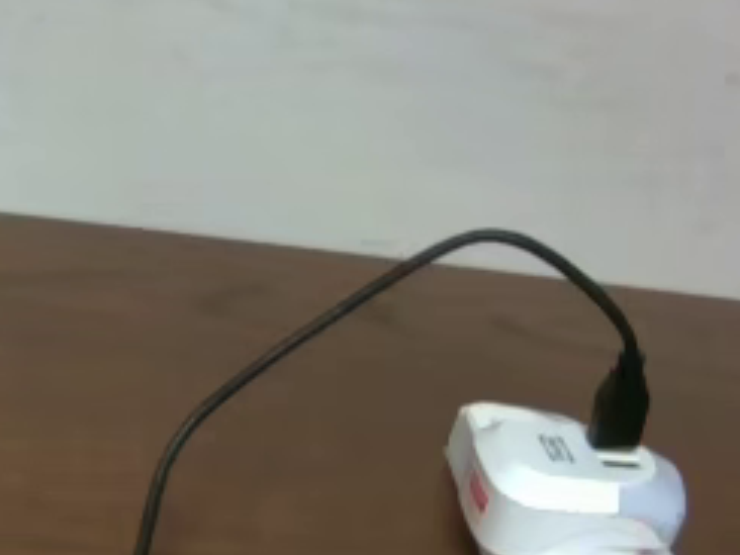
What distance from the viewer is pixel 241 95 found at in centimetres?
59.0

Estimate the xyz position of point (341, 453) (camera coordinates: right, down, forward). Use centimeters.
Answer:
(-1.3, 7.7, 43.6)

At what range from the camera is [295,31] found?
0.579 m

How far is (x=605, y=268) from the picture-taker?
670mm

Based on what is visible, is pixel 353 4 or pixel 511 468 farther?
pixel 353 4

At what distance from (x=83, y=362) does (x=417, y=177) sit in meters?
0.252

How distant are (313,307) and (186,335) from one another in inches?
3.33

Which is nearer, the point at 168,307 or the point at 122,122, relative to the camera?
the point at 168,307

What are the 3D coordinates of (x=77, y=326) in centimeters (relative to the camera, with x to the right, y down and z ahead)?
(-15.0, 2.4, 49.2)

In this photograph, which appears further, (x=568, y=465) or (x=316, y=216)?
(x=316, y=216)

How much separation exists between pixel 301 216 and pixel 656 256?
0.221 meters

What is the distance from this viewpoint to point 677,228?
66.4cm

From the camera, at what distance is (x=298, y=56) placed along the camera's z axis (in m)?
0.585

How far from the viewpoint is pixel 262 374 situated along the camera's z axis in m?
0.485

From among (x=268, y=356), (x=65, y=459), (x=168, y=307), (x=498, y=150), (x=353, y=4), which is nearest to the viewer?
(x=65, y=459)

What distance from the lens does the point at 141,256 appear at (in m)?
0.583

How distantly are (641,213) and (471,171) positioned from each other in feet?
0.355

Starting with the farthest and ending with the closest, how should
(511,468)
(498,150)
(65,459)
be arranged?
(498,150)
(65,459)
(511,468)

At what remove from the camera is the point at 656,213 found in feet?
2.158

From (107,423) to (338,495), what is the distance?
0.344 ft

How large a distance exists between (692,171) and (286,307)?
261 mm

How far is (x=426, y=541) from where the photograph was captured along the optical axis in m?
0.392

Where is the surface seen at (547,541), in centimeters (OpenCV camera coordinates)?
(5.9, 9.0, 35.0)
